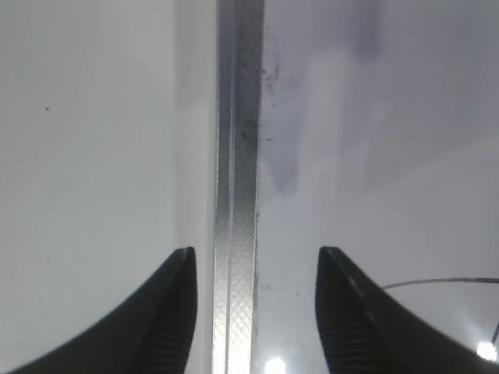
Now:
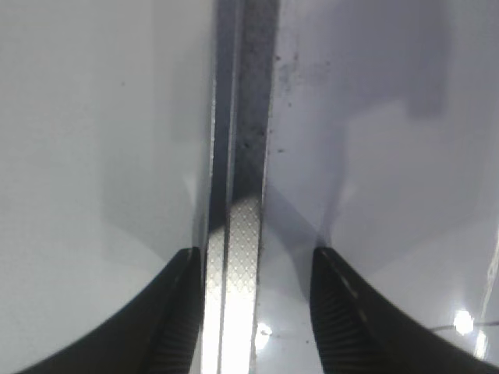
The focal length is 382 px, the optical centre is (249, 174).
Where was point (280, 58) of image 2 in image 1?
[265, 71]
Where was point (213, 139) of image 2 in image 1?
[219, 131]
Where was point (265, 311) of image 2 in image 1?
[263, 267]
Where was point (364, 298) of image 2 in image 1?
on the gripper
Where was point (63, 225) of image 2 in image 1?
[110, 200]
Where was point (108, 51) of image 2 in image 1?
[144, 72]
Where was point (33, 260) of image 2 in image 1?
[87, 227]
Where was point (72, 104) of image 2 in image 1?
[119, 110]
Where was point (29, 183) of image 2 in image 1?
[86, 168]
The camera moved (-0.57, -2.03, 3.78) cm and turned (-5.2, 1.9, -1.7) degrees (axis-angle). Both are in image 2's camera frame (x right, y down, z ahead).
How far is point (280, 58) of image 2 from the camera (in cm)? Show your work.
In image 1: (265, 71)
Lens distortion: small
Without the rotation = (265, 71) rotated by (5.2, -1.9, 1.7) degrees = (256, 33)
Parallax in y = 33 - 58 = -25 px
Pixels from centre = 33 - 174 = -141 px
Depth = (focal length * move down - pixels from centre * move ahead) / parallax = (382 * (-2.03) - (-141) * 3.78) / (-25) = (-775.46 - (-532.98)) / (-25) = -242.48 / (-25) = 9.7 cm
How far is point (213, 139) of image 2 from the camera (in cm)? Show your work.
In image 1: (219, 131)
Lens distortion: small
Without the rotation = (219, 131) rotated by (5.2, -1.9, 1.7) degrees = (208, 94)
Parallax in y = 94 - 139 = -45 px
Pixels from centre = 94 - 174 = -80 px
Depth = (focal length * move down - pixels from centre * move ahead) / parallax = (382 * (-2.03) - (-80) * 3.78) / (-45) = (-775.46 - (-302.4)) / (-45) = -473.06 / (-45) = 10.5 cm
